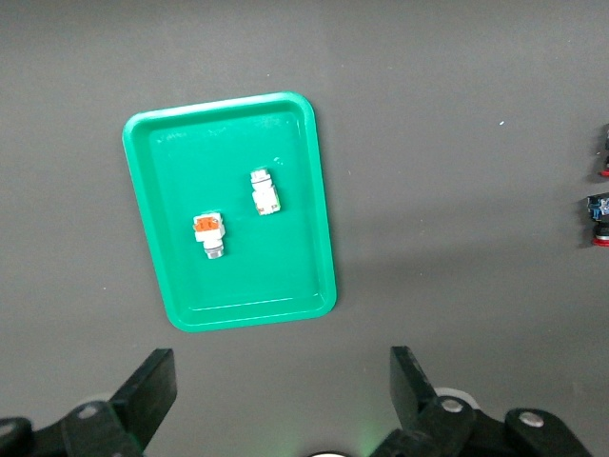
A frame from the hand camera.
range to the spot at x=382, y=185 ... 54.5 centimeters.
real distance the spot at x=382, y=185 to the spot at x=447, y=239 ... 13.5 centimeters.
line length the spot at x=332, y=349 to the spot at x=25, y=405 ... 54.8 centimeters.
the spot at x=82, y=89 compared to the spot at x=214, y=397, nearer ... The spot at x=82, y=89.
